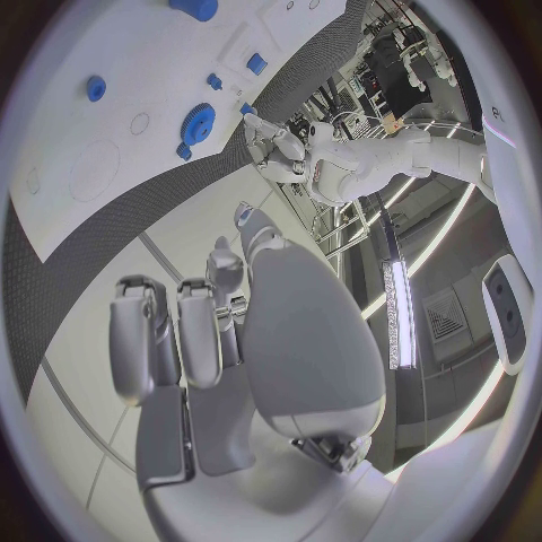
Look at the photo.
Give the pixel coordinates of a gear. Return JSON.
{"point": [201, 119]}
